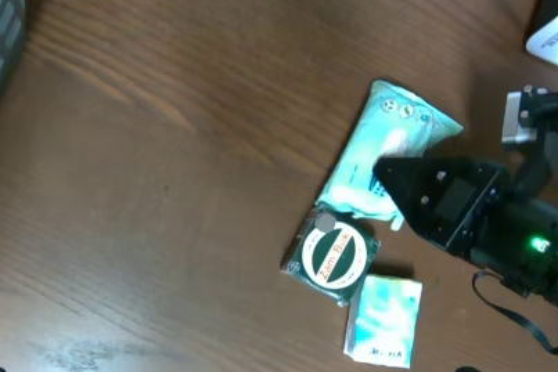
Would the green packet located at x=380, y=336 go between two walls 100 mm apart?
yep
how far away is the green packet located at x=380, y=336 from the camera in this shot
377 mm
